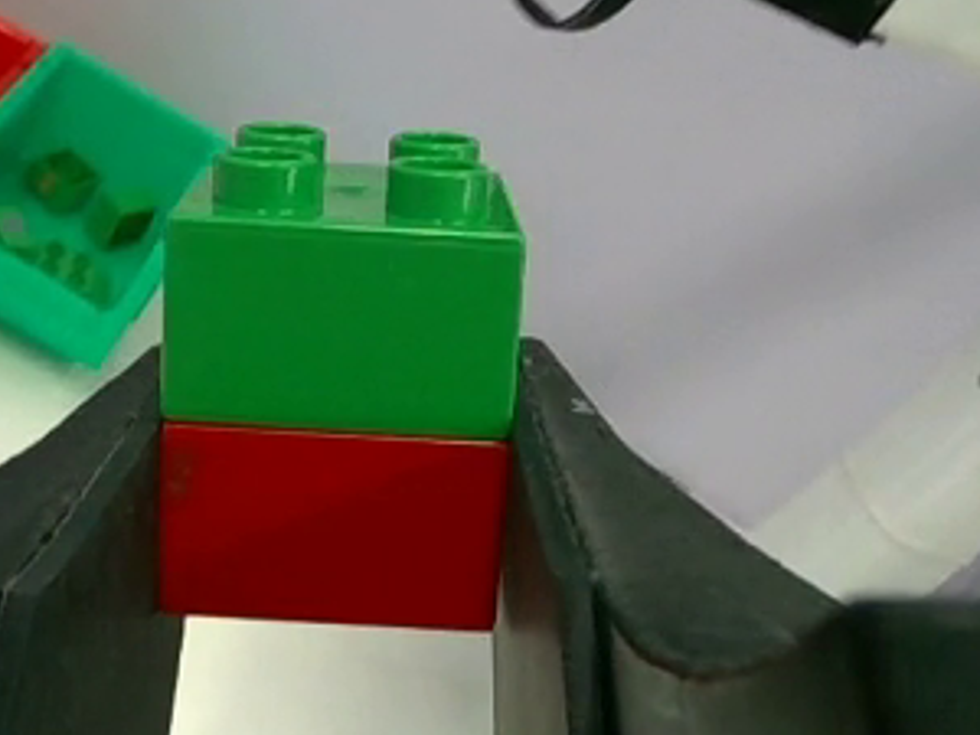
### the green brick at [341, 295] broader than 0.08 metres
no

